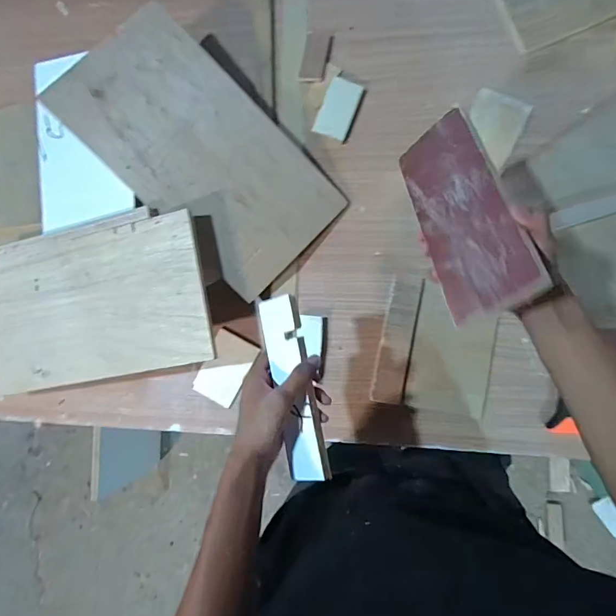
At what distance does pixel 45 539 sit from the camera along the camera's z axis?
144.8 centimetres

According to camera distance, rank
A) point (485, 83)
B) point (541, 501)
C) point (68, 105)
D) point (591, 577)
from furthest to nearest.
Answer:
point (541, 501) > point (485, 83) > point (68, 105) > point (591, 577)

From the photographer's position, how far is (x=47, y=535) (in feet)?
4.759

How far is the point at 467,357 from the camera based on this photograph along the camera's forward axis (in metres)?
0.634

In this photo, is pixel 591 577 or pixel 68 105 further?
pixel 68 105

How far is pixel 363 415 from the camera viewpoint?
650 mm

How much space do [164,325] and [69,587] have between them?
142.1cm

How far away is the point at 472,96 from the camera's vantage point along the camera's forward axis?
671 mm

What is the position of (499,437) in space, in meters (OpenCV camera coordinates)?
(0.293, 0.199, 0.624)

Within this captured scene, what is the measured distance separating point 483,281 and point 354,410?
0.335 metres

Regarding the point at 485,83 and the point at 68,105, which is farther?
the point at 485,83

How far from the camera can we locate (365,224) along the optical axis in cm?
66.8

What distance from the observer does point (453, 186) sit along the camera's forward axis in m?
0.446

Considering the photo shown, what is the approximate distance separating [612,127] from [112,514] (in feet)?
5.704

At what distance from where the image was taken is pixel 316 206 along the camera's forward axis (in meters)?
0.670

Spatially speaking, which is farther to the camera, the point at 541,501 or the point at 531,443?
the point at 541,501

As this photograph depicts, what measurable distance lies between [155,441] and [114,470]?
166 mm

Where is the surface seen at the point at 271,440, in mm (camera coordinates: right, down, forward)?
(-37, 136, 419)

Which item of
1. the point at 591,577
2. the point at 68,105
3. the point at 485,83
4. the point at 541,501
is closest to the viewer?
the point at 591,577

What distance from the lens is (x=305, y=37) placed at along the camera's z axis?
0.700 meters

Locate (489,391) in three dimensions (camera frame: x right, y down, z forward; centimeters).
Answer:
(28.1, 12.9, 63.1)

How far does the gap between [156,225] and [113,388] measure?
0.969ft

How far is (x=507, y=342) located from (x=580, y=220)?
0.216 meters
